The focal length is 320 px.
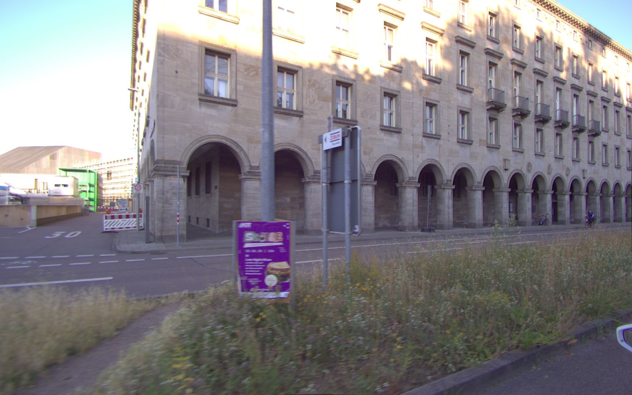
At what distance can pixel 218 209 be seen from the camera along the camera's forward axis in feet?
60.7

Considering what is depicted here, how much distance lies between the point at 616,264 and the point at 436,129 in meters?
18.8

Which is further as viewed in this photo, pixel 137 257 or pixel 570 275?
pixel 137 257

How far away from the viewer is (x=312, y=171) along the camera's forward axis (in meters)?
17.7

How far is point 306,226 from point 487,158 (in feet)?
56.3

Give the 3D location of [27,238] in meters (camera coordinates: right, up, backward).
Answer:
(-13.04, -1.65, -14.50)

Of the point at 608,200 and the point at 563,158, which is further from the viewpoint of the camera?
the point at 608,200

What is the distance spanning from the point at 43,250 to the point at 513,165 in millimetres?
31576

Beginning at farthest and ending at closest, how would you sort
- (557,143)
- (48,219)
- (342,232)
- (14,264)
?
(557,143) > (48,219) > (14,264) > (342,232)

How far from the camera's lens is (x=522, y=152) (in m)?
28.8

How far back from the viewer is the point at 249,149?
1591cm

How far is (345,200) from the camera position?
15.4 ft

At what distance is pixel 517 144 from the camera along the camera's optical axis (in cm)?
2859

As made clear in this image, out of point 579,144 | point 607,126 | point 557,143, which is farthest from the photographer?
point 607,126

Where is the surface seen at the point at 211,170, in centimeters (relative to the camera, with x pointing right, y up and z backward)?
(-654, 174, -1974)

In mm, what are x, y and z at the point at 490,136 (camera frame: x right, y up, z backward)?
(14265, 5058, -26908)

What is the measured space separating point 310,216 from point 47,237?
12.3m

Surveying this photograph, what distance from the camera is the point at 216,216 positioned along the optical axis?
18564mm

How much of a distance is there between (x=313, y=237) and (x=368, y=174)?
19.5 ft

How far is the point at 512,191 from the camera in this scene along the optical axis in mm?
34143

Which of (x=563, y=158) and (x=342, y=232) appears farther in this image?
(x=563, y=158)

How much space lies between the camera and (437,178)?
23581mm

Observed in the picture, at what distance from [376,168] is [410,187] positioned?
3.85 meters
